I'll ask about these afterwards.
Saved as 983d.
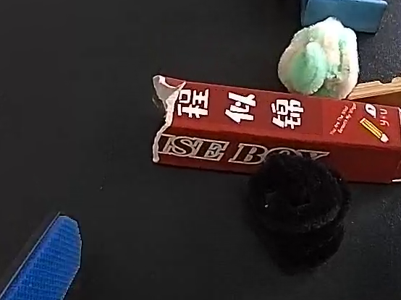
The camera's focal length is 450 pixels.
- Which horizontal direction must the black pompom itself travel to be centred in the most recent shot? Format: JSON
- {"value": "left"}
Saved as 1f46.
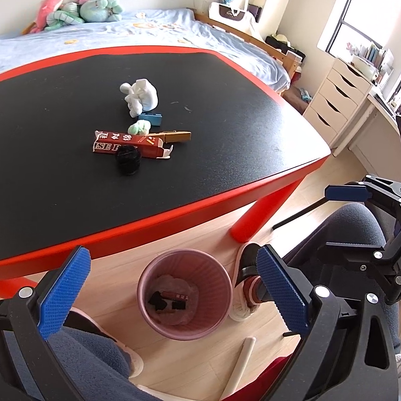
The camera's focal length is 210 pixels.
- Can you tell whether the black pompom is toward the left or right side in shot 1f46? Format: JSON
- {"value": "left"}
